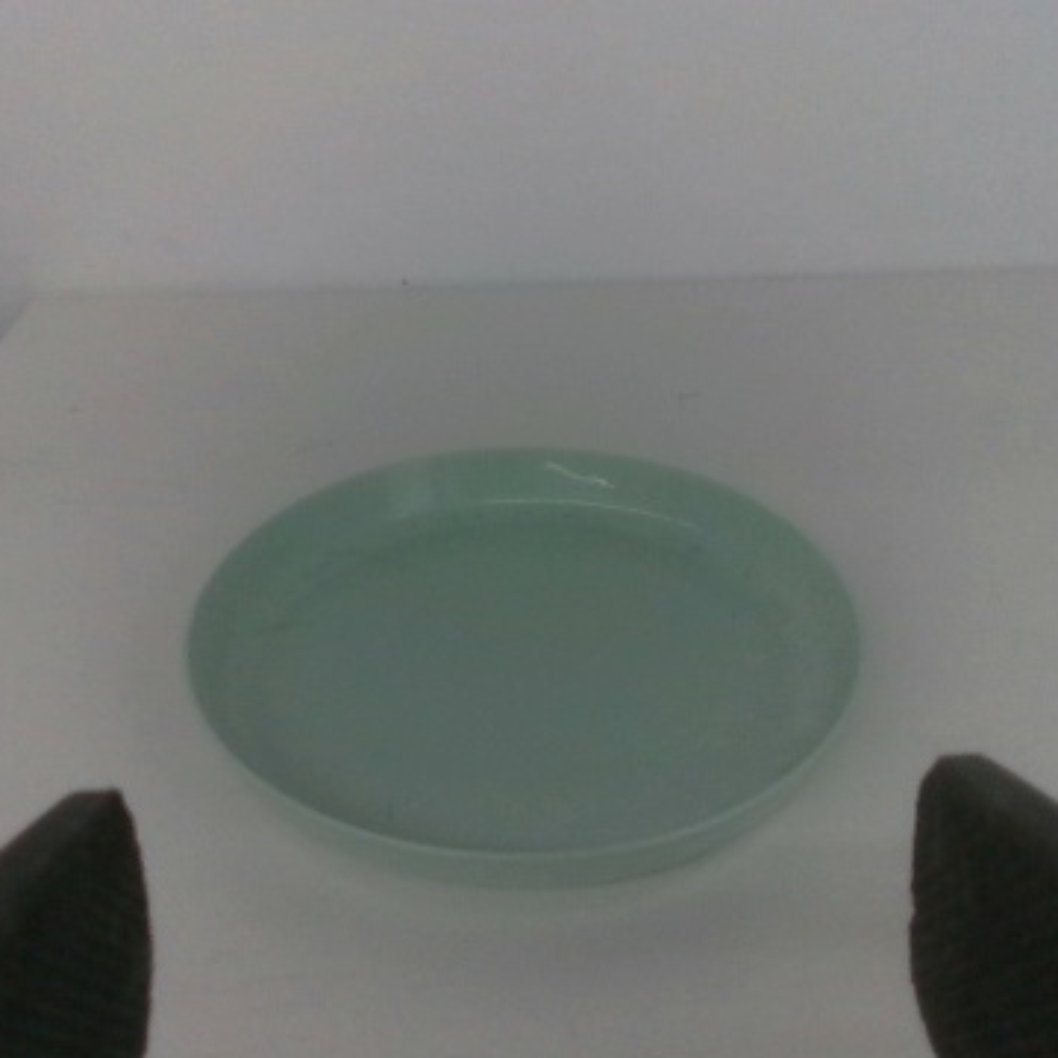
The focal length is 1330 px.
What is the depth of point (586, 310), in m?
0.614
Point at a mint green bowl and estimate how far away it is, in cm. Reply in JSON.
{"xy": [527, 633], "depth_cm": 39.5}
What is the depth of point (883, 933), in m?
0.296
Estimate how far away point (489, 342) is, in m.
0.584
